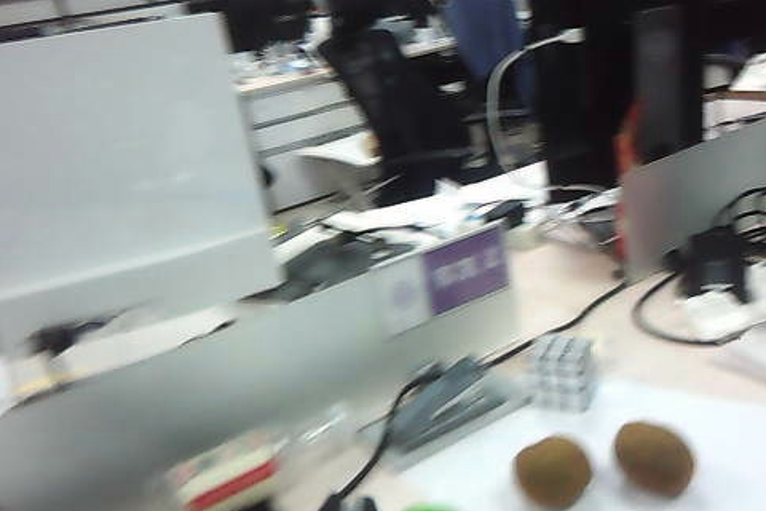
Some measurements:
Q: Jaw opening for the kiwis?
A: I'd put it at 62 millimeters.
